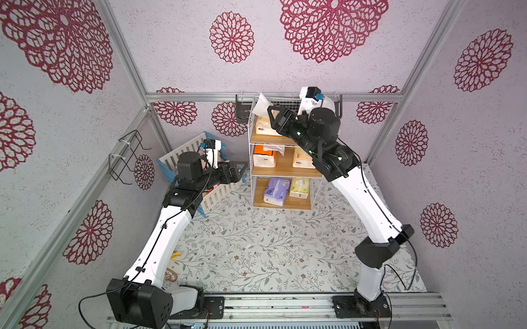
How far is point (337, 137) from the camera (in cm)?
49.0
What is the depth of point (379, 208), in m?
0.46
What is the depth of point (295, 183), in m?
1.05
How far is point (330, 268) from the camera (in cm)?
85.0
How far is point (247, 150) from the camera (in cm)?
75.9
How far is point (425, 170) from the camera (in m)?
0.86
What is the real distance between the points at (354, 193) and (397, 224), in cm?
11.7
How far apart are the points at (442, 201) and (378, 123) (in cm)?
50.7
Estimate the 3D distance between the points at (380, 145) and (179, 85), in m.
1.10
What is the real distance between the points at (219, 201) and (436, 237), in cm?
94.8
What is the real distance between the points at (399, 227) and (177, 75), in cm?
98.2
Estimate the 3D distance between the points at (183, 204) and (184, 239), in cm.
49.4
